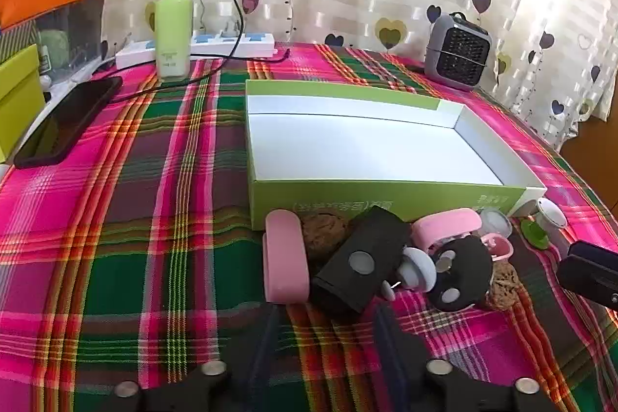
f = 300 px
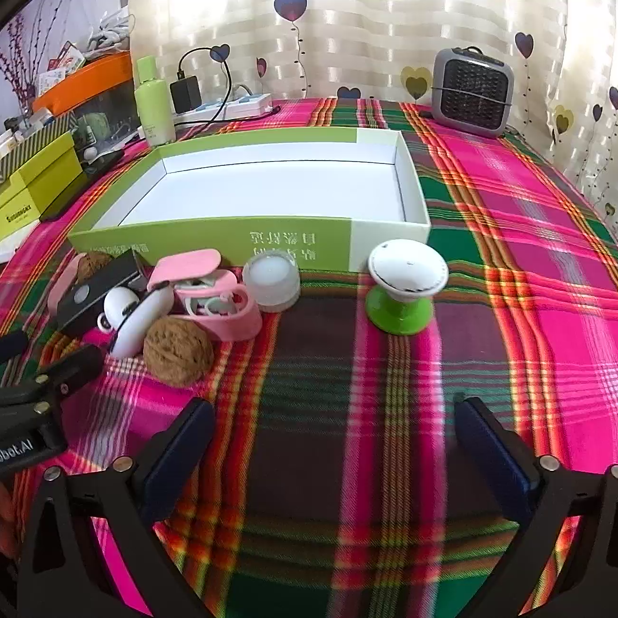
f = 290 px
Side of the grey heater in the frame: right.
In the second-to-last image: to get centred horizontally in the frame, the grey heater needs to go left.
